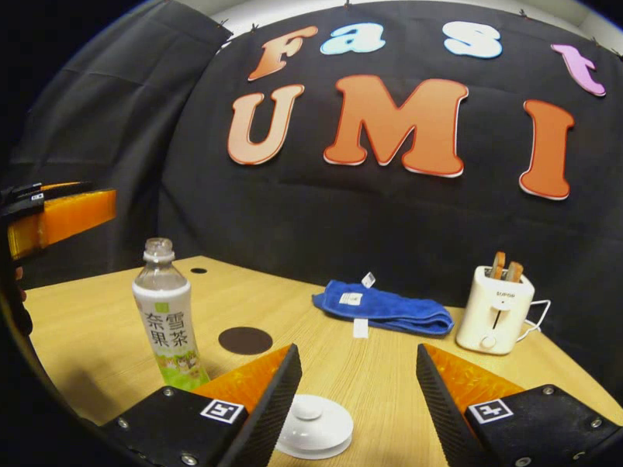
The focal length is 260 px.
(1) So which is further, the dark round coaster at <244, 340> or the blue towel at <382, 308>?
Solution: The blue towel is deeper.
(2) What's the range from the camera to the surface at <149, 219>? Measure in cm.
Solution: About 90 centimetres.
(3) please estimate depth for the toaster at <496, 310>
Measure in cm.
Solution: 31 centimetres or so.
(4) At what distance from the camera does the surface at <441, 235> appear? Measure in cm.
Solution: That's 54 centimetres.
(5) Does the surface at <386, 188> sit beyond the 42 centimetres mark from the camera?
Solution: Yep.
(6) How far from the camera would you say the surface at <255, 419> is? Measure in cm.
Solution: Around 7 centimetres.
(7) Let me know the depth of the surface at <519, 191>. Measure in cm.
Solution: I'd say 43 centimetres.
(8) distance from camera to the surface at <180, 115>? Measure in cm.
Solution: Maybe 93 centimetres.
